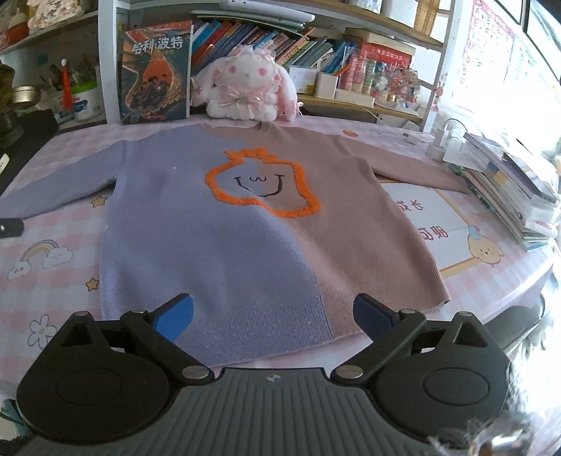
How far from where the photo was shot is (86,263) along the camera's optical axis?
22.5 centimetres

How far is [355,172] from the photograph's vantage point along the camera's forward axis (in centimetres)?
39.7

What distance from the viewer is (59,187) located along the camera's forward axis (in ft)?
1.01

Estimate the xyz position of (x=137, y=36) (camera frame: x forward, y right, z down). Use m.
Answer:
(0.396, -0.298, -0.436)

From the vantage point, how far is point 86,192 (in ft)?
0.96

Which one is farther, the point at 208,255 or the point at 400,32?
the point at 400,32

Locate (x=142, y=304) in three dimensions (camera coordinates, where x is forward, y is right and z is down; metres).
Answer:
(0.194, -0.108, 0.058)

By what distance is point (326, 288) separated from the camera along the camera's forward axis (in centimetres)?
22.1

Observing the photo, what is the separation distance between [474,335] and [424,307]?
0.19 meters

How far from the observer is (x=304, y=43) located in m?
0.57

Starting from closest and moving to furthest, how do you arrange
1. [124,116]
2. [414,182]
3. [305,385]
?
[305,385]
[414,182]
[124,116]

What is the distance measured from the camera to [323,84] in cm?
61.9

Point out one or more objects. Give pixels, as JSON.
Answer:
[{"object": "pink checked tablecloth", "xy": [46, 267]}]

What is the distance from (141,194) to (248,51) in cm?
38.0

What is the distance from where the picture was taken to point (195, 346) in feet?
0.59

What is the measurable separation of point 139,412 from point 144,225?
0.813 ft

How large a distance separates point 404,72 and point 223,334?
2.835 ft

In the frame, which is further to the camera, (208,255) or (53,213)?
(53,213)
